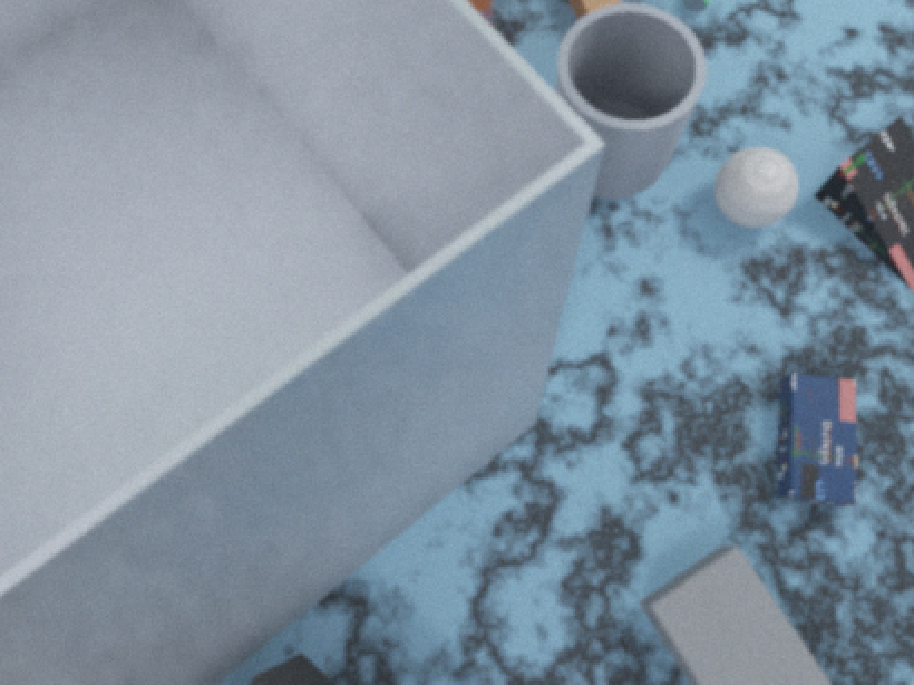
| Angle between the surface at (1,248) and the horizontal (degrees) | 0° |
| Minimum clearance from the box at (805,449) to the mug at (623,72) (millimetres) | 125mm |
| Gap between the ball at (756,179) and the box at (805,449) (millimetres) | 79mm |
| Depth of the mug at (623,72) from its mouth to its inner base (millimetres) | 77mm |
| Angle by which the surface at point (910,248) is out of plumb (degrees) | 64° |
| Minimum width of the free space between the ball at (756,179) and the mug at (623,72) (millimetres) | 26mm |
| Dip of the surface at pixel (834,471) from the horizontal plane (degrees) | 0° |
